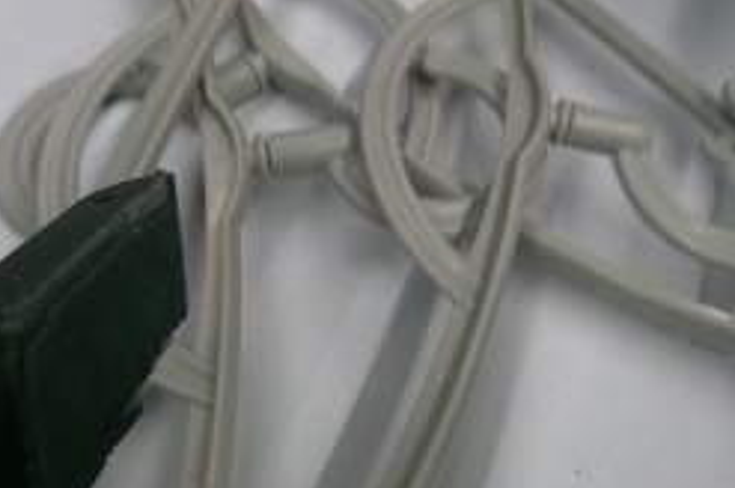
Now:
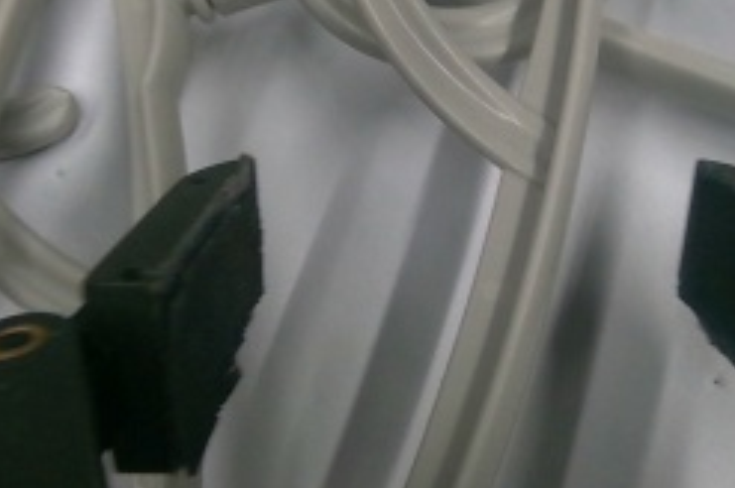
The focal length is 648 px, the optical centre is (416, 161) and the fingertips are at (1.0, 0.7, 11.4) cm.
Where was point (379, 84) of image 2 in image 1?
[370, 242]
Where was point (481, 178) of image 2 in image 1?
[434, 312]
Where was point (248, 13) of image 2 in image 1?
[293, 181]
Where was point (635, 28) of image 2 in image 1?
[542, 227]
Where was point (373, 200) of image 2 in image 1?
[356, 321]
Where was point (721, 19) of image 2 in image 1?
[599, 230]
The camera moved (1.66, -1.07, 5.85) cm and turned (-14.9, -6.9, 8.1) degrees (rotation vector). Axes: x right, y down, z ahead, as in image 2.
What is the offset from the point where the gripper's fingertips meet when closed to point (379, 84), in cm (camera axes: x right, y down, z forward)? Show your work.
Match in image 1: (370, 242)
Lens distortion: small
Without the rotation = (370, 242) rotated by (14.9, 6.9, -8.1) degrees = (448, 73)
Parallax in x = 448 − 379 = 69 px
Pixels from centre = 448 − 416 = 32 px
Depth = (focal length × move right − pixels from centre × move ahead) ÷ parallax = (648 × 1.66 − 32 × 5.85) ÷ 69 = (1075.68 − 187.2) ÷ 69 = 888.48 ÷ 69 = 12.9 cm
Right of the camera = (x − centre x) × depth ÷ focal length = (379 − 416) × 12.9 ÷ 648 = -0.7 cm
Down from the camera = (y − centre y) × depth ÷ focal length = (84 − 161) × 12.9 ÷ 648 = -1.5 cm
From the fingertips = (right, down, depth) − fingertips = (-0.7, -1.5, 12.9) − (1.0, 0.7, 11.4) = (-1.7, -2.2, 1.5) cm
Between the fingers? no
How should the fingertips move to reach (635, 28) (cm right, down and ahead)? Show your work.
Match in image 1: (542, 227)
Lens distortion: small
Without the rotation = (542, 227) rotated by (14.9, 6.9, -8.1) degrees = (624, 32)
Parallax in x = 624 − 635 = -11 px
Pixels from centre = 624 − 416 = 208 px
Depth = (focal length × move right − pixels from centre × move ahead) ÷ parallax = (648 × 1.66 − 208 × 5.85) ÷ (-11) = (1075.68 − 1216.8) ÷ (-11) = -141.12 ÷ (-11) = 12.8 cm
Right of the camera = (x − centre x) × depth ÷ focal length = (635 − 416) × 12.8 ÷ 648 = 4.3 cm
Down from the camera = (y − centre y) × depth ÷ focal length = (28 − 161) × 12.8 ÷ 648 = -2.6 cm
From the fingertips = (right, down, depth) − fingertips = (4.3, -2.6, 12.8) − (1.0, 0.7, 11.4) = (3.3, -3.3, 1.4) cm
Between the fingers? no
